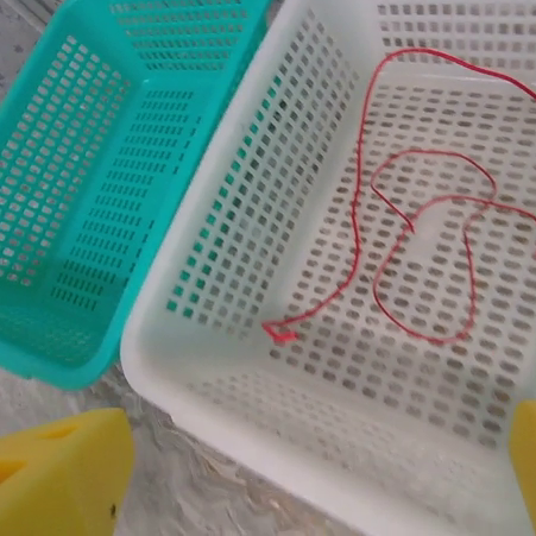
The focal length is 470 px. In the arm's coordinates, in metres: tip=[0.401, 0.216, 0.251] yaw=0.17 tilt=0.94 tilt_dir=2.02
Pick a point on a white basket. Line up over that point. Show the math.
White basket: pixel (378, 423)
Where the gripper would land: (448, 456)
Gap right in the image: about -0.043 m
Gap up in the image: about 0.022 m
Image right, in the arm's axes = (cos(yaw), sin(yaw)) = (cos(0.17), sin(0.17)) = (0.986, 0.169)
Image up, in the arm's axes = (-sin(yaw), cos(yaw)) = (-0.169, 0.986)
Move = gap right * image right + gap up * image up = -0.043 * (0.986, 0.169) + 0.022 * (-0.169, 0.986) = (-0.046, 0.014) m
New position = tip + move = (0.401, 0.216) + (-0.046, 0.014) = (0.355, 0.230) m
Length of the move = sqrt((-0.046)^2 + 0.014^2) = 0.048 m
Lined up before the move (within 0.02 m)? 0.048 >= 0.02, so no
